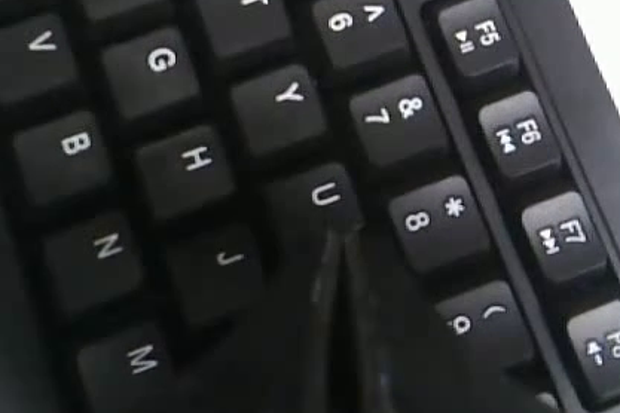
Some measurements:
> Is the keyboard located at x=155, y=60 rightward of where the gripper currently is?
no
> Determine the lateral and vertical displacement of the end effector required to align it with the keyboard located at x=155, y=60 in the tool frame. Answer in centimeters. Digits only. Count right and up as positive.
-3.3, 3.8
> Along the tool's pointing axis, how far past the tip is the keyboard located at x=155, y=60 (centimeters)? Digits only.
2.5
